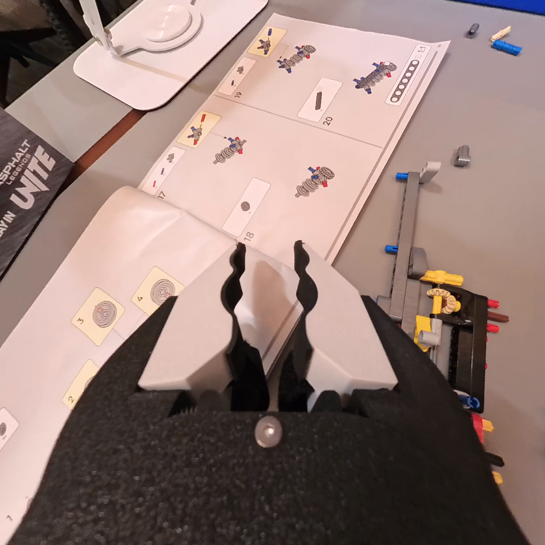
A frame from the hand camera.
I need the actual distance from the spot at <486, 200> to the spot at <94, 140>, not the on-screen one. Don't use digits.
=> Thirty-seven centimetres.
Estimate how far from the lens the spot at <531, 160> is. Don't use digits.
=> Eighteen centimetres.
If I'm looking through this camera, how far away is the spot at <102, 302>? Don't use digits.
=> Eighteen centimetres.
